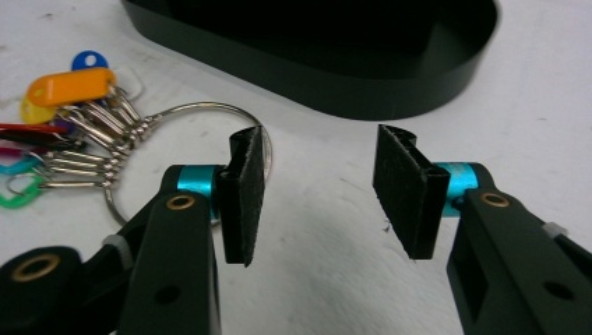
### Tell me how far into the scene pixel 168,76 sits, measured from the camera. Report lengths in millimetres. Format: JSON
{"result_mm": 210}

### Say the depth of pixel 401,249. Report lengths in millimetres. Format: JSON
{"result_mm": 131}

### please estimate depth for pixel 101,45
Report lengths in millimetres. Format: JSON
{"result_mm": 237}

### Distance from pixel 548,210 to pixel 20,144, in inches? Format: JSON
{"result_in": 10.4}

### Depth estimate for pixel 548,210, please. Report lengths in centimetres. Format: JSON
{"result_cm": 13.8}

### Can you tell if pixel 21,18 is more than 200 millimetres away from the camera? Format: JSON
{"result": true}

